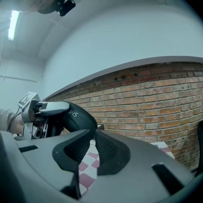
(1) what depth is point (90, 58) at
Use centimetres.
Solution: 54.6cm
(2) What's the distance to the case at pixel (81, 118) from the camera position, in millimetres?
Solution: 138mm
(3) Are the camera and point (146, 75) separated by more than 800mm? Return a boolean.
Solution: false
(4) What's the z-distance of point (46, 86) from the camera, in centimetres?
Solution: 118.5cm
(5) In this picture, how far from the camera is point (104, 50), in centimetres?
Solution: 47.5cm
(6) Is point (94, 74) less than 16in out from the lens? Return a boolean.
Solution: false
